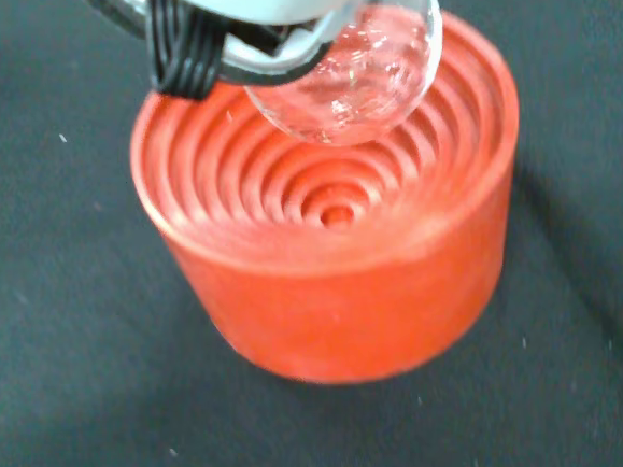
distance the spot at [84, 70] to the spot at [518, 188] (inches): 7.3
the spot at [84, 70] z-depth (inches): 11.0
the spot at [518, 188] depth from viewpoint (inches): 8.0
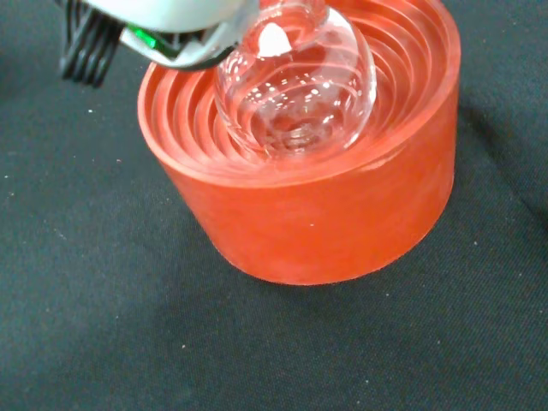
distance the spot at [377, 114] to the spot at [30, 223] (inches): 5.7
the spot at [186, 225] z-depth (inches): 7.5
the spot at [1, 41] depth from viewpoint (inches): 12.3
